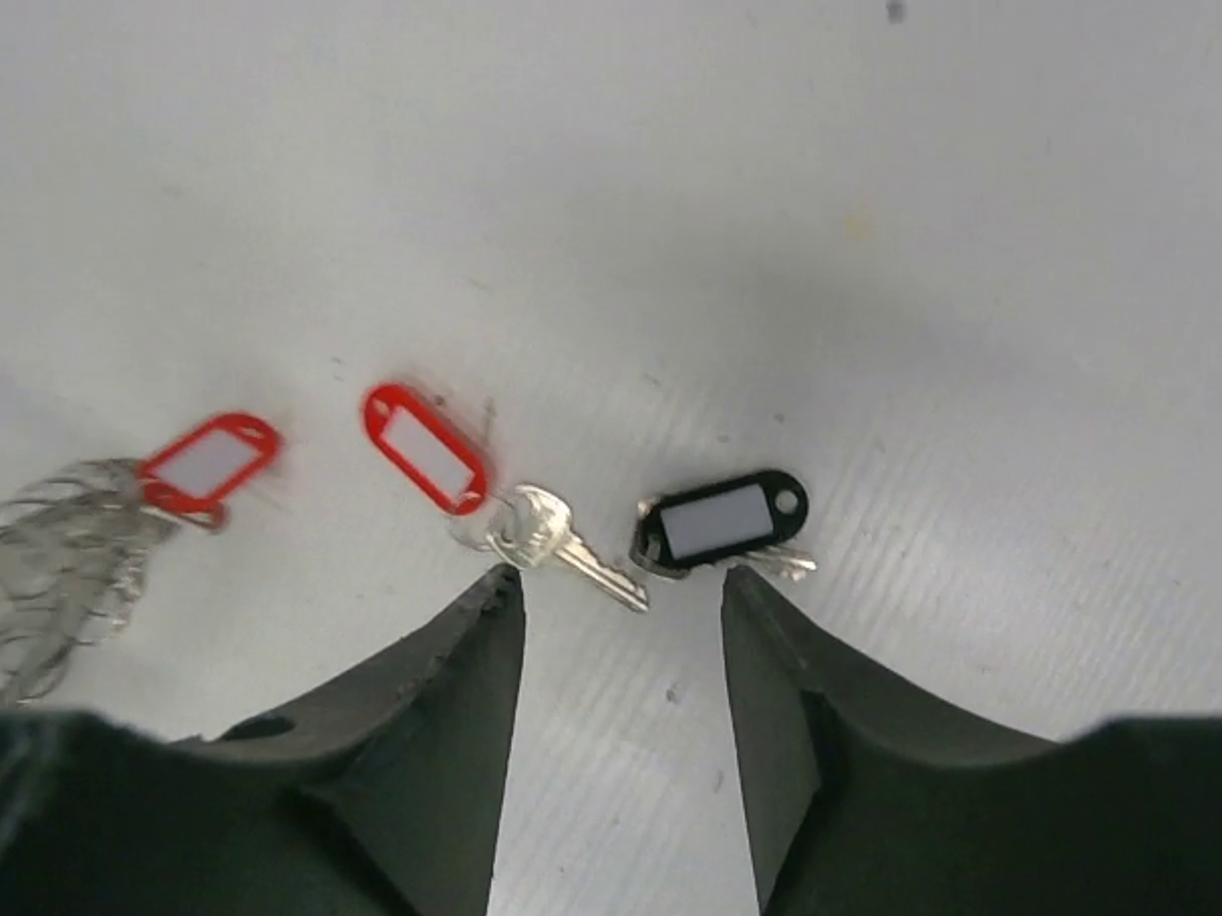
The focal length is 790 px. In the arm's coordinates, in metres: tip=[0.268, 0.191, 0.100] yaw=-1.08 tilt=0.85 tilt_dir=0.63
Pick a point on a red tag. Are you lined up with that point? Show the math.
Red tag: at (188, 478)
Where the gripper would land if it went straight down: (668, 538)
Error right in the image ≈ -0.156 m
Error up in the image ≈ 0.016 m
Image right, in the arm's axes = (cos(yaw), sin(yaw)) = (cos(-1.08), sin(-1.08)) = (0.471, -0.882)
Image up, in the arm's axes = (-sin(yaw), cos(yaw)) = (0.882, 0.471)
Move = error right · image right + error up · image up = -0.156 · (0.471, -0.882) + 0.016 · (0.882, 0.471) = (-0.059, 0.145) m
Target = tip + move = (0.268, 0.191) + (-0.059, 0.145) = (0.209, 0.336) m
Length of the move = √((-0.059)² + 0.145²) = 0.157 m
Lined up (within 0.02 m)? 0.157 ≥ 0.02, so no
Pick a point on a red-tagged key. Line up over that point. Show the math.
Red-tagged key: at (415, 437)
Where the gripper would land if it went straight down: (668, 538)
Error right in the image ≈ -0.077 m
Error up in the image ≈ 0.028 m
Image right, in the arm's axes = (cos(yaw), sin(yaw)) = (cos(-1.08), sin(-1.08)) = (0.471, -0.882)
Image up, in the arm's axes = (-sin(yaw), cos(yaw)) = (0.882, 0.471)
Move = error right · image right + error up · image up = -0.077 · (0.471, -0.882) + 0.028 · (0.882, 0.471) = (-0.012, 0.081) m
Target = tip + move = (0.268, 0.191) + (-0.012, 0.081) = (0.256, 0.272) m
Length of the move = √((-0.012)² + 0.081²) = 0.082 m
Already lined up (within 0.02 m)? 0.082 ≥ 0.02, so no
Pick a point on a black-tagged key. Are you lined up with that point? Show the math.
Black-tagged key: at (705, 524)
Where the gripper would land if it went straight down: (668, 538)
Error right in the image ≈ 0.011 m
Error up in the image ≈ 0.004 m
Image right, in the arm's axes = (cos(yaw), sin(yaw)) = (cos(-1.08), sin(-1.08)) = (0.471, -0.882)
Image up, in the arm's axes = (-sin(yaw), cos(yaw)) = (0.882, 0.471)
Move = error right · image right + error up · image up = 0.011 · (0.471, -0.882) + 0.004 · (0.882, 0.471) = (0.009, -0.008) m
Target = tip + move = (0.268, 0.191) + (0.009, -0.008) = (0.277, 0.183) m
Length of the move = √(0.009² + (-0.008)²) = 0.012 m
Lined up (within 0.02 m)? 0.012 < 0.02, so yes
